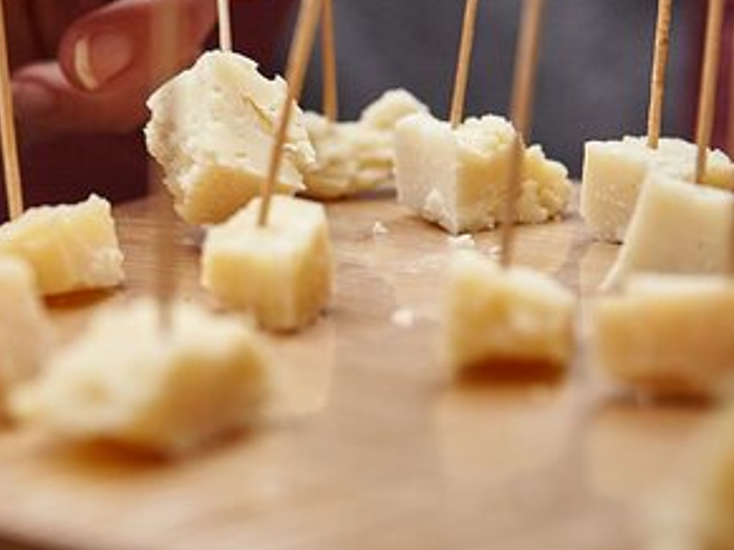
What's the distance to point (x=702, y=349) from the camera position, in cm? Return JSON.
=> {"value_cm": 36.7}
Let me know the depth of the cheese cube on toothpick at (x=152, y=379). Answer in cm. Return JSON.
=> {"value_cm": 35.0}
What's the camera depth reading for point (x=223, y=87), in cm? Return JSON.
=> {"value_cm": 46.6}
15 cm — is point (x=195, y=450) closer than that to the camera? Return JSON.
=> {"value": false}
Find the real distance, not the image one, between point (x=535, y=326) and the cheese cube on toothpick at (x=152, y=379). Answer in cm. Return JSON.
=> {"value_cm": 6.5}
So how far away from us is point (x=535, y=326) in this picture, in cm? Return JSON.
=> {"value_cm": 38.1}
